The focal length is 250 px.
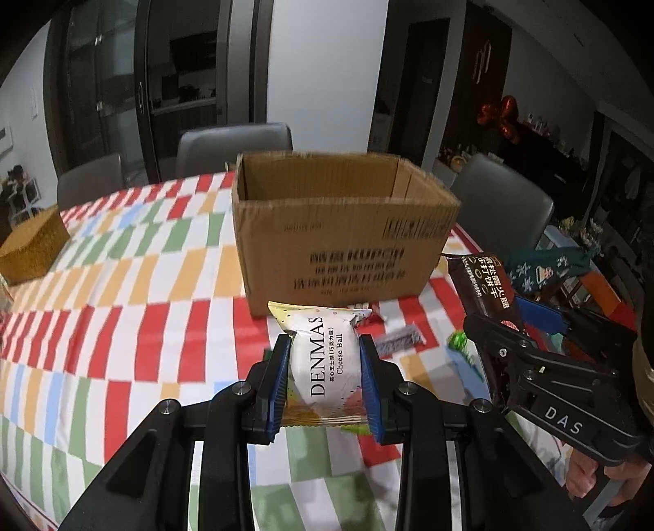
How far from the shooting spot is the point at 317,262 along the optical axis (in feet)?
0.80

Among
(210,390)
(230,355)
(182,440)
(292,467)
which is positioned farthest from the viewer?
(230,355)

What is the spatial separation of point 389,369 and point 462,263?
0.10 meters

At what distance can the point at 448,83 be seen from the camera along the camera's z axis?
169.1 centimetres

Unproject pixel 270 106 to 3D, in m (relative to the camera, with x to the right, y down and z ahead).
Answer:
(-0.277, -0.892, 1.068)

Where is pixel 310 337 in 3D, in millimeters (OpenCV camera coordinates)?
(-6, 25, 105)

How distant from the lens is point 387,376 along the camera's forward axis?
0.279 ft

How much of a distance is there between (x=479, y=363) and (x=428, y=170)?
2.68 meters

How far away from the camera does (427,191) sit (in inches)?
11.32

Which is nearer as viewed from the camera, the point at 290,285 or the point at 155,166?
the point at 290,285

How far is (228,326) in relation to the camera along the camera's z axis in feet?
0.91

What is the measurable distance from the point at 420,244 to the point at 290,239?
0.14 meters

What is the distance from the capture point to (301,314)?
0.11 metres

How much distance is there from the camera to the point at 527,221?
0.56 meters

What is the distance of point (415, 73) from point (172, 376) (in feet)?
11.67

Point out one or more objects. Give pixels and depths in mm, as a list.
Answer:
- green candy [458, 341]: 265 mm
- open cardboard box [343, 245]: 235 mm
- grey wrapper [399, 339]: 268 mm
- checked tablecloth [123, 327]: 251 mm

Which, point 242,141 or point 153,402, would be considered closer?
point 153,402

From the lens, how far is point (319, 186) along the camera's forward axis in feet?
1.09
